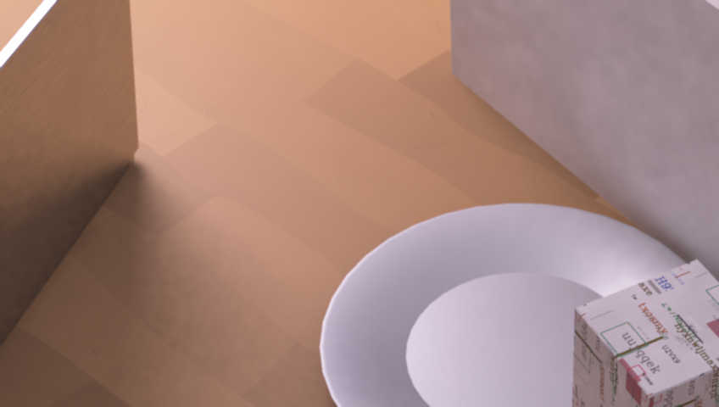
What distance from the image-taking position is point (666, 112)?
1.274m

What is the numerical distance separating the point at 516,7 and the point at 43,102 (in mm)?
340

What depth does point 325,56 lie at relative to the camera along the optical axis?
1527 mm

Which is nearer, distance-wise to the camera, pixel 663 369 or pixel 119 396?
pixel 663 369

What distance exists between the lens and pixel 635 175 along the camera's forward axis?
4.392ft

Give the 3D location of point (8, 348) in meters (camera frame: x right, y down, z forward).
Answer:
(-0.233, 0.096, 1.308)

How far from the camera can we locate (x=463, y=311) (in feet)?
4.285

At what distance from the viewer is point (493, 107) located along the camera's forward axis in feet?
4.820

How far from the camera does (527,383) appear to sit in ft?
4.117

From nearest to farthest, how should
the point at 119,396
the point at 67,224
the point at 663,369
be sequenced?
1. the point at 663,369
2. the point at 119,396
3. the point at 67,224

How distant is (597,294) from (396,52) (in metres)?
0.306

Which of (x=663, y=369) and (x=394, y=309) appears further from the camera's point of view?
(x=394, y=309)

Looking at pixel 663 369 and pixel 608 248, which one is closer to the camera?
pixel 663 369

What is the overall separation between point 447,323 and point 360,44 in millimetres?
317

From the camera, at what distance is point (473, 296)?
131.6 centimetres

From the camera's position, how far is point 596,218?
4.420 ft

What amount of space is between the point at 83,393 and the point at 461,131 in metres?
0.354

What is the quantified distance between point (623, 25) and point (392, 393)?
10.98 inches

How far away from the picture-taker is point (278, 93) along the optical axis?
149.5 cm

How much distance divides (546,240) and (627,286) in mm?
67

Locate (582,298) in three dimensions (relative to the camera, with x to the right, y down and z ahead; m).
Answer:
(0.148, 0.063, 1.309)

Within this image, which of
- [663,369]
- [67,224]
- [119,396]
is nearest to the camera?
[663,369]

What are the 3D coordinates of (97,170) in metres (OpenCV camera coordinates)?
(-0.183, -0.023, 1.380)
